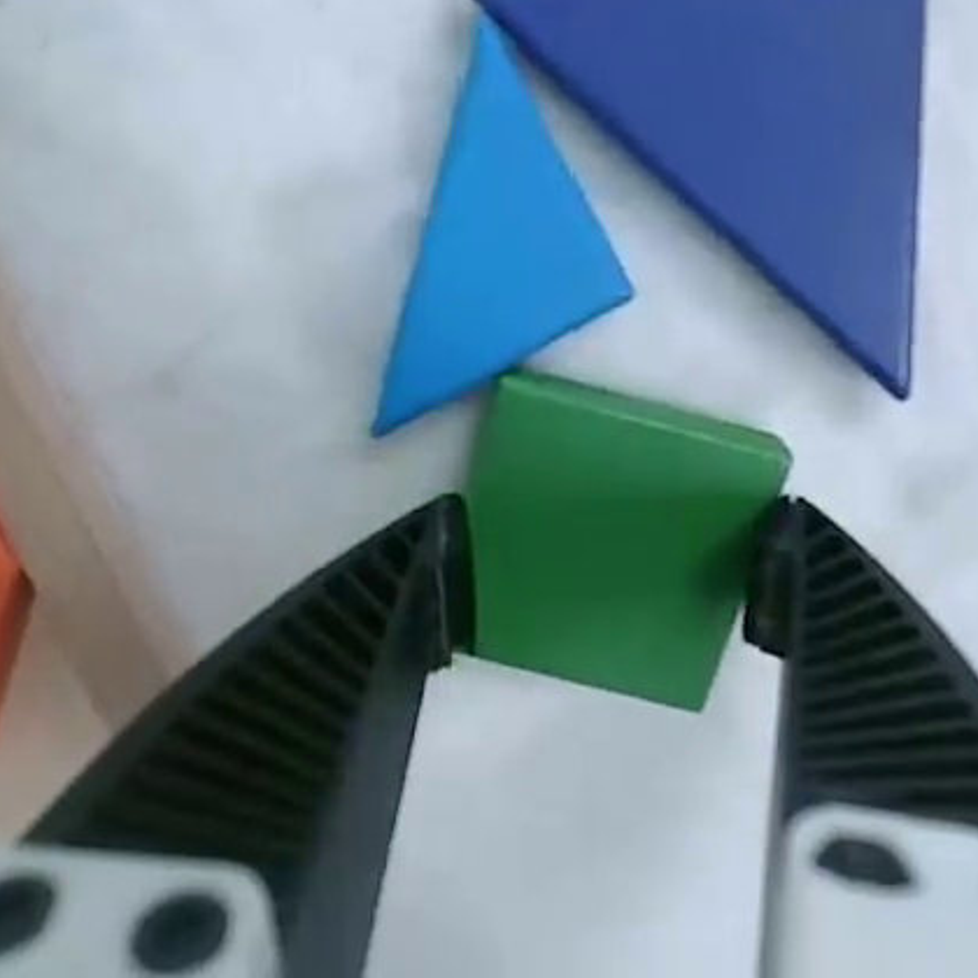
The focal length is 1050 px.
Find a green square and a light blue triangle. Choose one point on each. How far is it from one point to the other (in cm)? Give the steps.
Green square: pixel (618, 476), depth ≈ 12.4 cm
Light blue triangle: pixel (501, 245), depth ≈ 11.8 cm
Difference across the image ≈ 2.9 cm
Depth difference = 12.4 - 11.8 = 0.6 cm
Total distance = √(difference across the image² + depth difference²) = √(2.9² + 0.6²) = 3.0 cm
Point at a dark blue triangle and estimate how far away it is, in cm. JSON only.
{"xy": [769, 82], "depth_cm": 11.2}
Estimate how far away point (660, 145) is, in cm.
11.3
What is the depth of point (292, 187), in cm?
12.4
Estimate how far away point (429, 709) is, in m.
0.139
